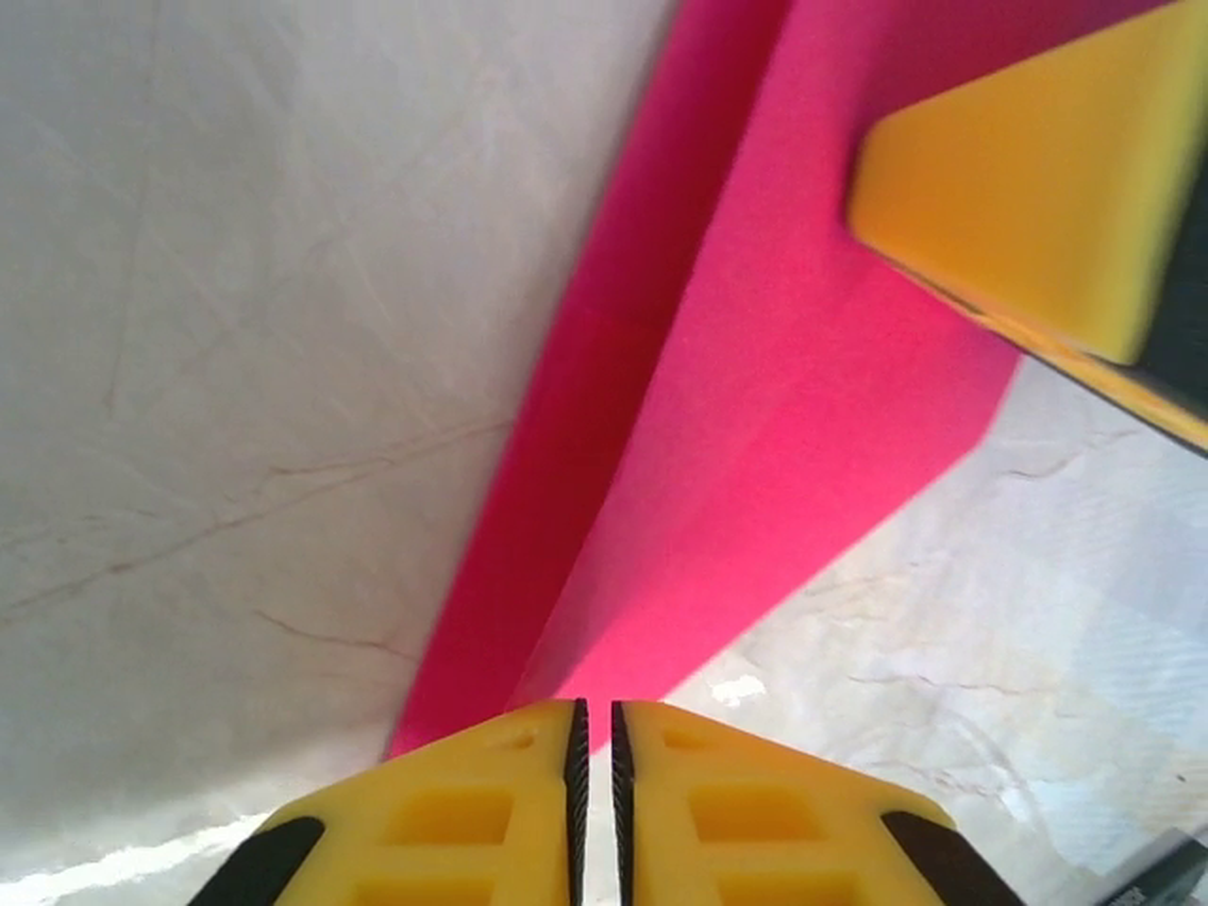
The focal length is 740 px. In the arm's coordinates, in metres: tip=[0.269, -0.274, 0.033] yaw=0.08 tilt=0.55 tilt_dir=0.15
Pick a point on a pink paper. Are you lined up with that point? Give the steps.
Pink paper: pixel (774, 387)
Where the gripper would land: (541, 667)
Gap right in the picture ≈ 0.038 m
Gap up in the picture ≈ 0.035 m
Picture right, in the arm's axes = (cos(yaw), sin(yaw)) = (cos(0.08), sin(0.08)) = (0.997, 0.080)
Picture up, in the arm's axes = (-sin(yaw), cos(yaw)) = (-0.080, 0.997)
Move = gap right × picture right + gap up × picture up = 0.038 × (0.997, 0.080) + 0.035 × (-0.080, 0.997) = (0.035, 0.038) m
Goal = tip + move = (0.269, -0.274) + (0.035, 0.038) = (0.304, -0.236) m
Distance to move = √(0.035² + 0.038²) = 0.052 m
Lined up (within 0.02 m)? 0.052 ≥ 0.02, so no
